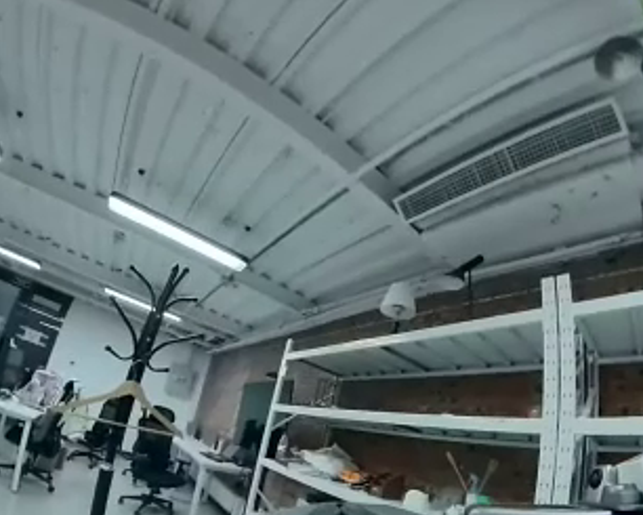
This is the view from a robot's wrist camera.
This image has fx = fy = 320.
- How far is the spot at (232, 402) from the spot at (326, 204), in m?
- Approx. 3.55 m
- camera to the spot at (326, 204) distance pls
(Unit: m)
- Approx. 2.50 m
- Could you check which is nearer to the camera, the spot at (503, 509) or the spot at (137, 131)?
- The spot at (503, 509)
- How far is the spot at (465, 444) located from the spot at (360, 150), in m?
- Approx. 1.91 m
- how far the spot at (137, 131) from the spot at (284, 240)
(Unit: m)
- Approx. 1.52 m
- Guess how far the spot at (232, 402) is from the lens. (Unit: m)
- Approx. 4.44 m
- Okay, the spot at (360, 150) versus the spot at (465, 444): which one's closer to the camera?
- The spot at (465, 444)
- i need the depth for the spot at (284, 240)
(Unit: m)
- Approx. 3.04 m
